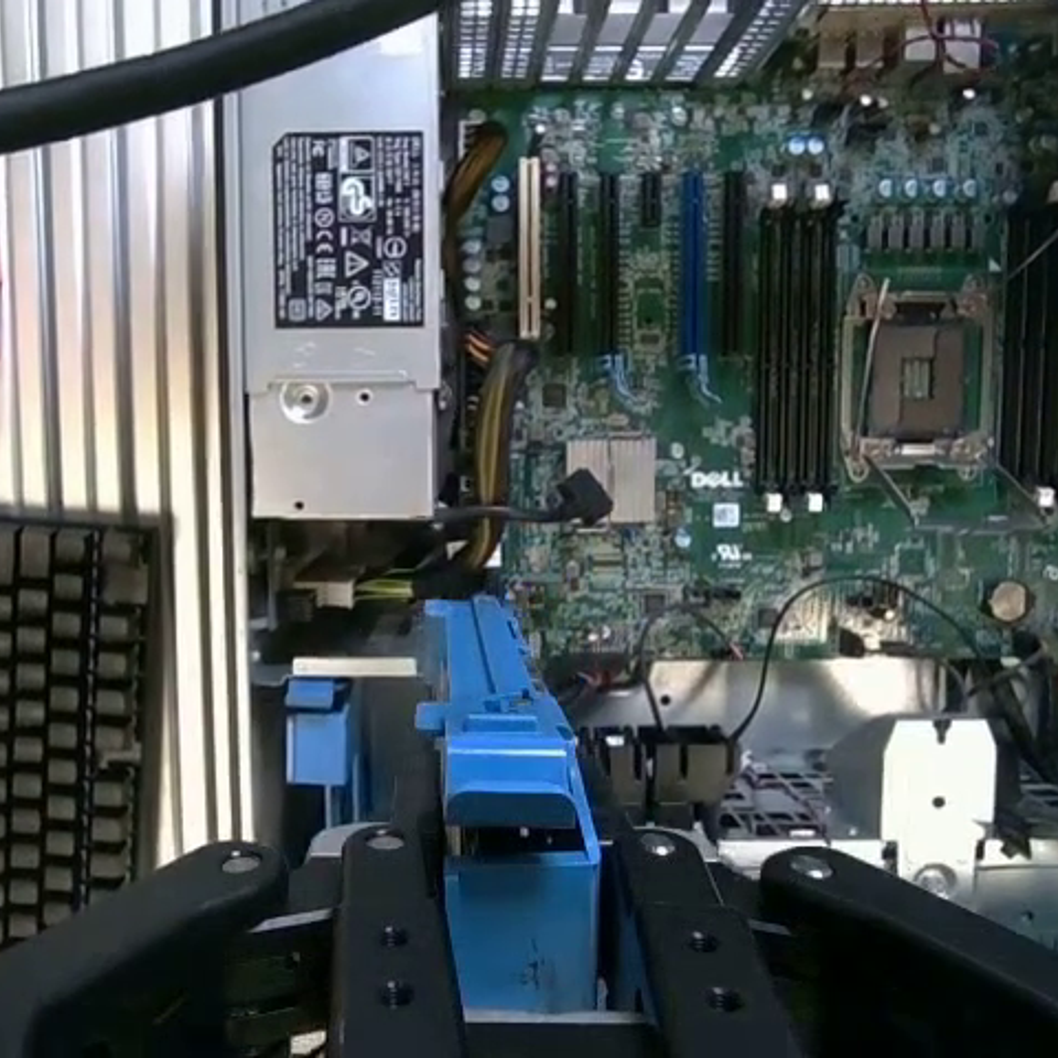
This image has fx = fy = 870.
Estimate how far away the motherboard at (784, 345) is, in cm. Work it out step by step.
True span ≈ 29.5 cm
Edge pixels: (784, 65), (784, 651)
Span in the image = 651 - 65 = 586 px
Distance = focal length × true span / span in the image = 870 × 29.5 / 586 = 43.8 cm
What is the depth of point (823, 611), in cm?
45.1
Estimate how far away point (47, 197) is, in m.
0.458
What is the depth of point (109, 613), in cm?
44.0
